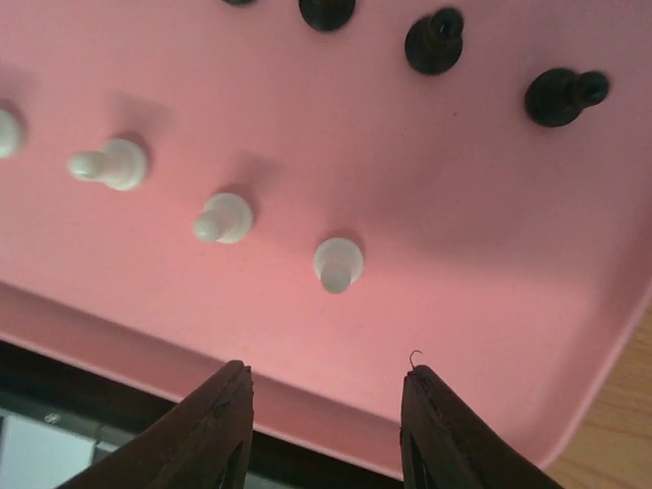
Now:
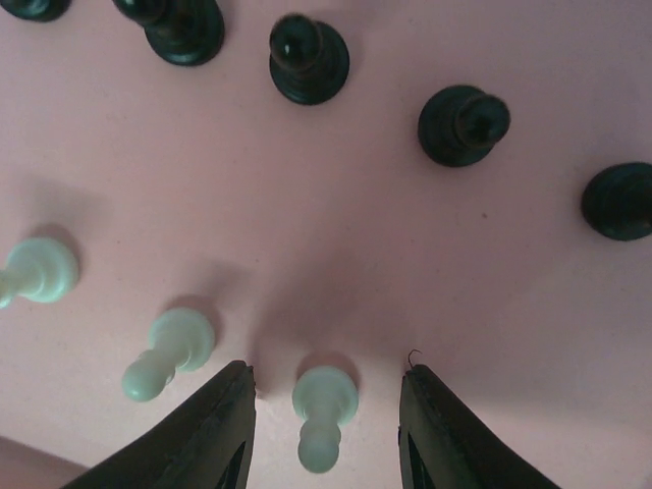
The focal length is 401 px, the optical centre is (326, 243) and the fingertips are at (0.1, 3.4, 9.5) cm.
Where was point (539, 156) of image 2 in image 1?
[491, 67]
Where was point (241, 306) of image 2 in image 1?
[274, 192]
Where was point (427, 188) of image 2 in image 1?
[412, 93]
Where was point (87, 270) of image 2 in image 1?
[156, 166]
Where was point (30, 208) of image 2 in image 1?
[113, 116]
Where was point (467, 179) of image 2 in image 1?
[441, 85]
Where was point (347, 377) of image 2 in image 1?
[355, 246]
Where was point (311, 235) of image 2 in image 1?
[326, 135]
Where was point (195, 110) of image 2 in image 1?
[243, 38]
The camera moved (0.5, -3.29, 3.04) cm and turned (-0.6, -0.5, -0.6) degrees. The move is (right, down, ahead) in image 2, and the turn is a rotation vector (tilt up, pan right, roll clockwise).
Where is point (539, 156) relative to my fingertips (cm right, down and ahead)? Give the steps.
Same point in image 1: (491, 67)
Lens distortion: small
With the camera's turn undone = (491, 67) rotated by (0.6, 0.5, 0.6) degrees = (498, 63)
Parallax in y = 63 − 156 = -93 px
Pixels from centre = 63 − 243 = -180 px
Depth = (focal length × move down − pixels from centre × move ahead) ÷ parallax = (401 × (-3.29) − (-180) × 3.04) ÷ (-93) = (-1319.29 − (-547.2)) ÷ (-93) = -772.09 ÷ (-93) = 8.3 cm
Right of the camera = (x − centre x) × depth ÷ focal length = (539 − 326) × 8.3 ÷ 401 = 4.4 cm
Down from the camera = (y − centre y) × depth ÷ focal length = (156 − 243) × 8.3 ÷ 401 = -1.8 cm
From the fingertips = (right, down, depth) − fingertips = (4.4, -1.8, 8.3) − (0.1, 3.4, 9.5) = (4.3, -5.2, -1.2) cm
Between the fingers? no
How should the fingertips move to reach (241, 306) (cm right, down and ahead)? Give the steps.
Same point in image 1: (274, 192)
Lens distortion: small
With the camera's turn undone = (274, 192) rotated by (0.6, 0.5, 0.6) degrees = (278, 187)
Parallax in y = 187 − 306 = -119 px
Pixels from centre = 187 − 243 = -56 px
Depth = (focal length × move down − pixels from centre × move ahead) ÷ parallax = (401 × (-3.29) − (-56) × 3.04) ÷ (-119) = (-1319.29 − (-170.24)) ÷ (-119) = -1149.05 ÷ (-119) = 9.7 cm
Right of the camera = (x − centre x) × depth ÷ focal length = (241 − 326) × 9.7 ÷ 401 = -2.1 cm
Down from the camera = (y − centre y) × depth ÷ focal length = (306 − 243) × 9.7 ÷ 401 = 1.5 cm
From the fingertips = (right, down, depth) − fingertips = (-2.1, 1.5, 9.7) − (0.1, 3.4, 9.5) = (-2.2, -1.9, 0.2) cm
Between the fingers? maybe
